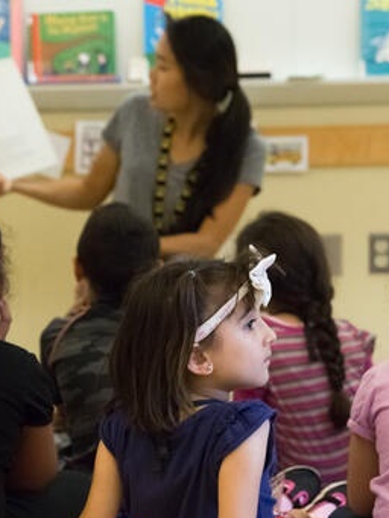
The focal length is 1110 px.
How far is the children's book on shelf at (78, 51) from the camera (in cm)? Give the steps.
Endpoints: (29, 47), (116, 47)
True size ≈ 30.3 cm
Size in pixels = 116 − 29 = 87 px
Depth = focal length × true size ÷ size in pixels = 1110 × 30.3 ÷ 87 = 386.6 cm
